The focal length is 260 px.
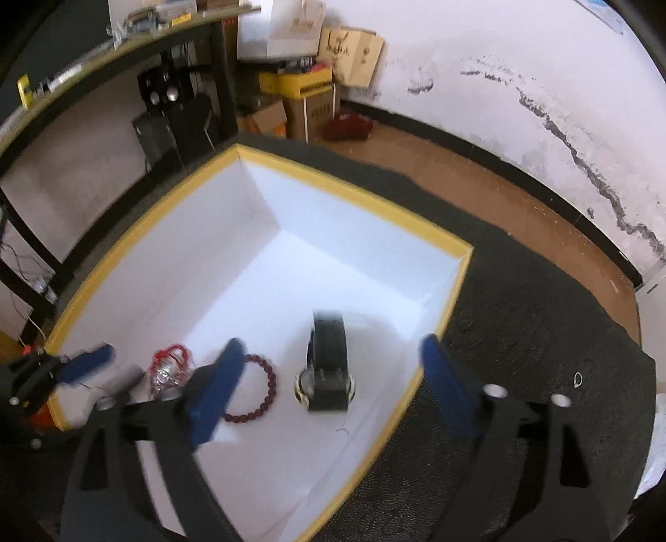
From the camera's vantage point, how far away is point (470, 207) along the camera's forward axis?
1.002m

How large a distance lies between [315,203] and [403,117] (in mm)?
1388

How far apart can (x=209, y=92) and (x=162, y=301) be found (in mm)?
901

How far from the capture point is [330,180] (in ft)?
0.631

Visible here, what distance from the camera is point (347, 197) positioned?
7.68 inches

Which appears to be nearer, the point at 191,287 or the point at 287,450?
the point at 287,450

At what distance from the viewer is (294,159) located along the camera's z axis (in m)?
0.389

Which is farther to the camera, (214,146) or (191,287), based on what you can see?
(214,146)

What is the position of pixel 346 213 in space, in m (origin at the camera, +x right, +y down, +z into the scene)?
(0.010, -0.049, 0.208)

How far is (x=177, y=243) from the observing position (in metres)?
0.218

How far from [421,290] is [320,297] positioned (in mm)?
98

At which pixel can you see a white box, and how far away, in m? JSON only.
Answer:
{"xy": [362, 200], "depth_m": 0.188}

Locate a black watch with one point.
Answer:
(327,367)

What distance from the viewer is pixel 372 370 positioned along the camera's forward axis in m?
0.217

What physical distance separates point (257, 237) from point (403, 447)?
27.1 cm

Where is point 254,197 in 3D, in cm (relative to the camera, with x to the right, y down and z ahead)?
(-9.0, -8.5, 26.9)

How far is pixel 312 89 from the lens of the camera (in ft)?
3.073

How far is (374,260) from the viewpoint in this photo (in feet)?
0.772

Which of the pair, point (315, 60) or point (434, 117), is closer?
point (315, 60)
